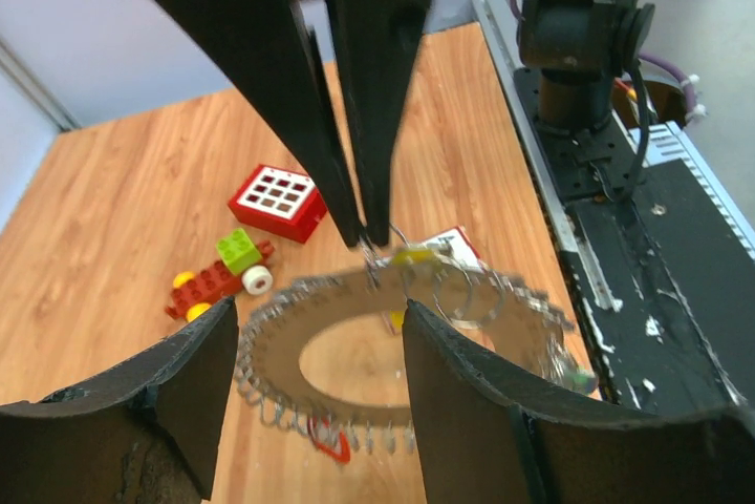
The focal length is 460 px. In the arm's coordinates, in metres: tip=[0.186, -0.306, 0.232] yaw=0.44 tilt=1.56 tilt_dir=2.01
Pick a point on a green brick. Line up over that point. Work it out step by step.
Green brick: at (237, 251)
Spot straight below the gripper: (329, 322)
Offset right in the image ≈ -0.144 m
Offset up in the image ≈ 0.187 m
Image right, in the arm's axes = (cos(yaw), sin(yaw)) = (cos(0.44), sin(0.44)) = (0.905, 0.426)
Image up, in the arm's axes = (-sin(yaw), cos(yaw)) = (-0.426, 0.905)
Move = offset right × image right + offset up × image up = -0.144 × (0.905, 0.426) + 0.187 × (-0.426, 0.905) = (-0.210, 0.108) m
Goal = tip + move = (0.186, -0.306) + (-0.210, 0.108) = (-0.024, -0.198) m
Distance to move = √((-0.210)² + 0.108²) = 0.236 m
Lined up to begin with (within 0.02 m)? 0.236 ≥ 0.02, so no
